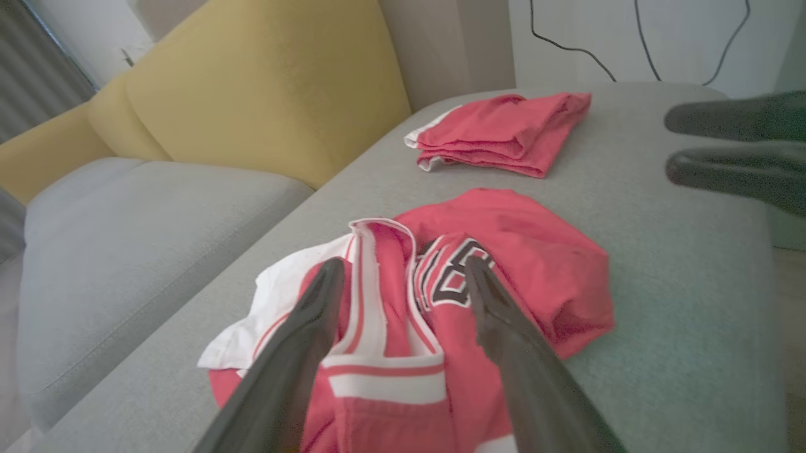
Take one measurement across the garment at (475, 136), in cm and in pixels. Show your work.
True size ≈ 18.3 cm
Opposite edges: (404, 138), (568, 134)
Apparent size = √((568 - 404)² + (138 - 134)²) = 164 px
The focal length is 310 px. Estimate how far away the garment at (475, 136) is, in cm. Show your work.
Depth = focal length × true size / apparent size = 310 × 18.3 / 164 = 34.6 cm
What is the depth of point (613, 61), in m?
0.663
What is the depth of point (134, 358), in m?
0.303
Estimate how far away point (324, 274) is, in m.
0.096
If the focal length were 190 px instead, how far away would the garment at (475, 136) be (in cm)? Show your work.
Depth = focal length × true size / apparent size = 190 × 18.3 / 164 = 21.2 cm
